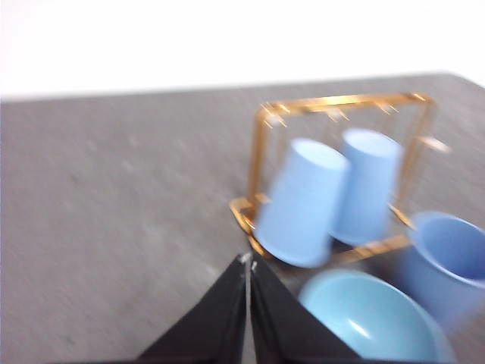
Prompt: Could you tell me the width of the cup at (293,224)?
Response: 70 mm

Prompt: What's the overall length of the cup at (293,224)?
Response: 129 mm

